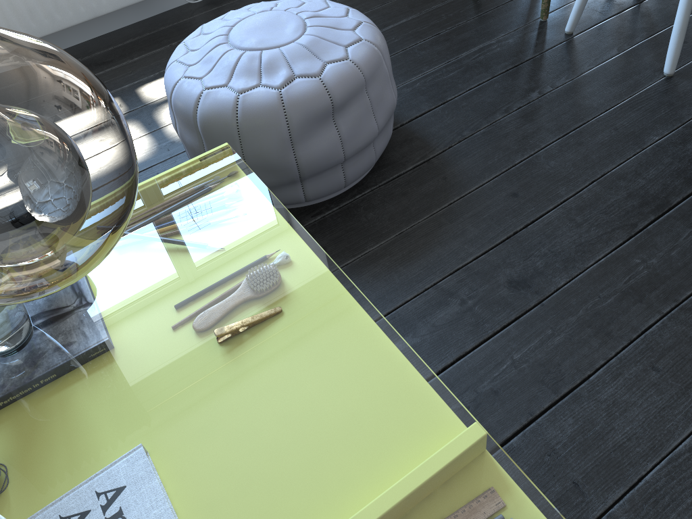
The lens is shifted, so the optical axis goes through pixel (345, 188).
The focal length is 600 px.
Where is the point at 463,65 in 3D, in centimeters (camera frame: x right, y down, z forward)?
(39, -41, 198)

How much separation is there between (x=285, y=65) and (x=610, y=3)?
1.40 metres

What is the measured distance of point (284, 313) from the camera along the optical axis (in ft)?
34.6

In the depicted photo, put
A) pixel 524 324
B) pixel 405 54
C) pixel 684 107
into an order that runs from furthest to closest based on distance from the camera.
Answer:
pixel 405 54
pixel 684 107
pixel 524 324

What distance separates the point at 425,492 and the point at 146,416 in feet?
15.8

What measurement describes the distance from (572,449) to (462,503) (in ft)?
31.0

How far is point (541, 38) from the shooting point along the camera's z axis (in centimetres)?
204

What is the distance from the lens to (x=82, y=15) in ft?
7.65

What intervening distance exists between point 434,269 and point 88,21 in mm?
1878

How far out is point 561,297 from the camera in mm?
1258

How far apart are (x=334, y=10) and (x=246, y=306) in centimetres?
953

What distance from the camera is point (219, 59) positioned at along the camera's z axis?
1440 mm

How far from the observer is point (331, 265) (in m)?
10.4

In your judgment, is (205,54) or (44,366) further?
(44,366)

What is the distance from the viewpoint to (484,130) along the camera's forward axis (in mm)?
1705

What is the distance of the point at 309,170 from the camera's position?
143 centimetres

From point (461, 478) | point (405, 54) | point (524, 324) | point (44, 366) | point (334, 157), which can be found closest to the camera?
point (524, 324)

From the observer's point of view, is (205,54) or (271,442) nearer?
(205,54)

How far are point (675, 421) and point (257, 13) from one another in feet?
4.30

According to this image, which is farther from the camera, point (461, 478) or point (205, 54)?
point (461, 478)

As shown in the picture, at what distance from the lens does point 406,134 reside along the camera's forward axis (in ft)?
5.72

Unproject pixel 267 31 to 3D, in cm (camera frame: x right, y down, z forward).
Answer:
(-20, -40, 150)

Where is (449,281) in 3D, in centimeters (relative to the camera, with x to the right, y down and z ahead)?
(23, 21, 133)
